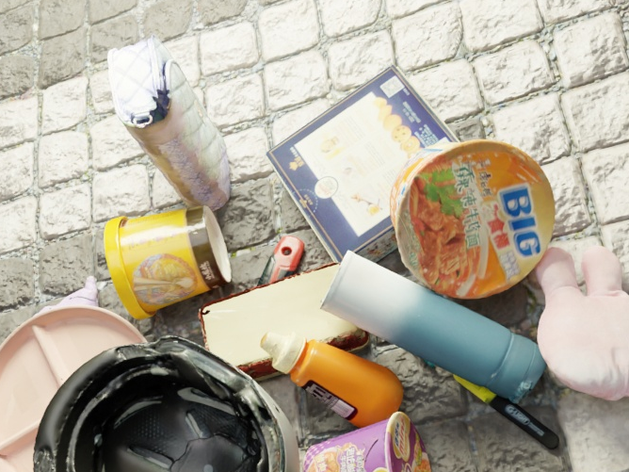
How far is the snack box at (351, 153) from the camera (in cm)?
96.4
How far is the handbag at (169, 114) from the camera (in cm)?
98.6
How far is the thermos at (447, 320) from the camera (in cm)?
83.0
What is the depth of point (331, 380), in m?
0.821
